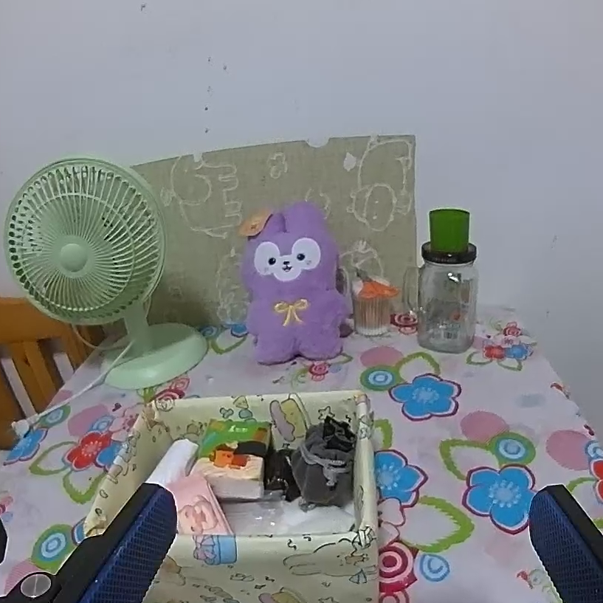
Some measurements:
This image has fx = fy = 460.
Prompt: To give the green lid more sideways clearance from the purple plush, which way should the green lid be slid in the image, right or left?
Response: right

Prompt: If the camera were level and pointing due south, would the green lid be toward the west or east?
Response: west

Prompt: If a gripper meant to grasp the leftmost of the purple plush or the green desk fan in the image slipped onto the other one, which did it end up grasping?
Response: the purple plush

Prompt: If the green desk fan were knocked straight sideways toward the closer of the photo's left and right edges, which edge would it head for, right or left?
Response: left

